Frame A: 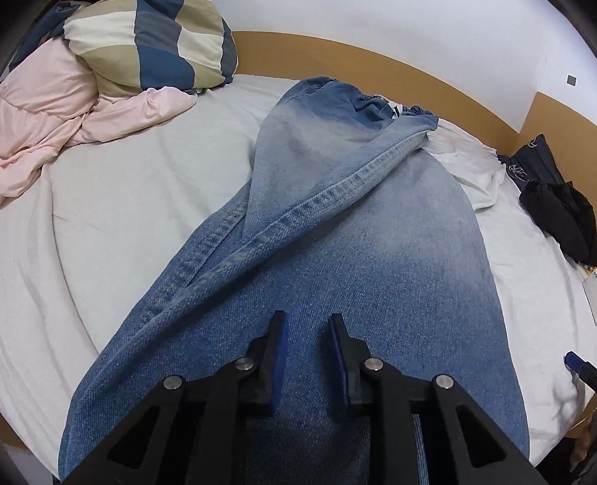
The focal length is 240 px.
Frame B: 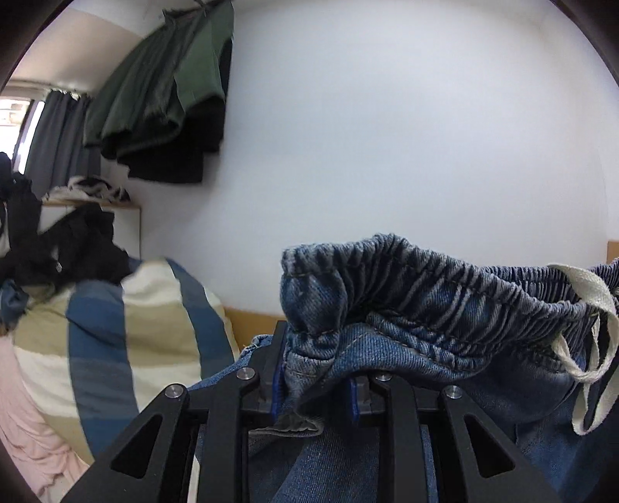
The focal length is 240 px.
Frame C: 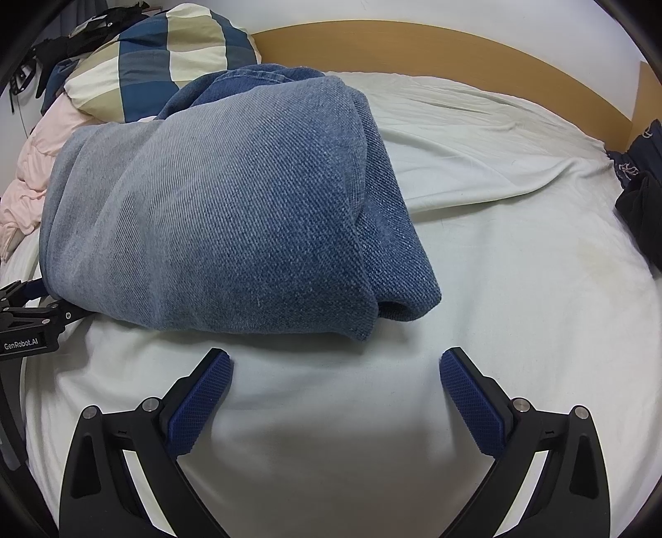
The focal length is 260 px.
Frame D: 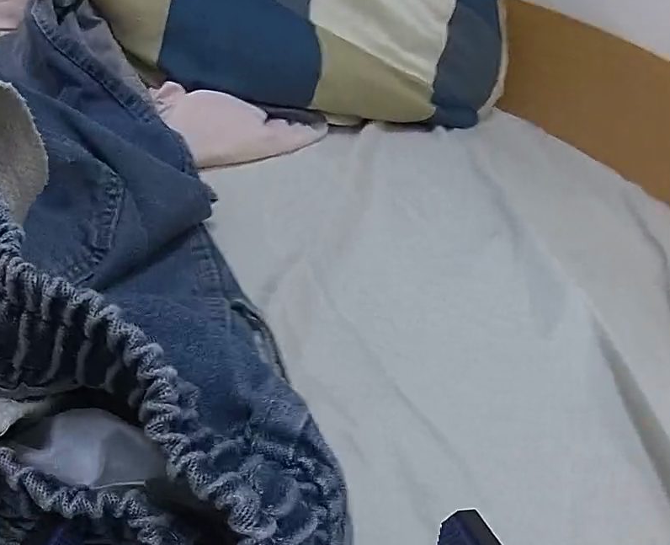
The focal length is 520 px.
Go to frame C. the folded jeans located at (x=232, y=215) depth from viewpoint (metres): 0.078
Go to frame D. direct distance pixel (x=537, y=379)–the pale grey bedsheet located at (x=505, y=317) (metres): 0.042
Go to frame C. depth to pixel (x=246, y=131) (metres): 0.088
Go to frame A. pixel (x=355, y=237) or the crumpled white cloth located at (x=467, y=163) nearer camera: pixel (x=355, y=237)
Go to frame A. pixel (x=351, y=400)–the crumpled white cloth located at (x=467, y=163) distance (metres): 0.699
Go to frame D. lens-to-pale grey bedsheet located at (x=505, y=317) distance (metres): 0.238
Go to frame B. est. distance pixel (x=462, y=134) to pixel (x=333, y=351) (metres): 0.780
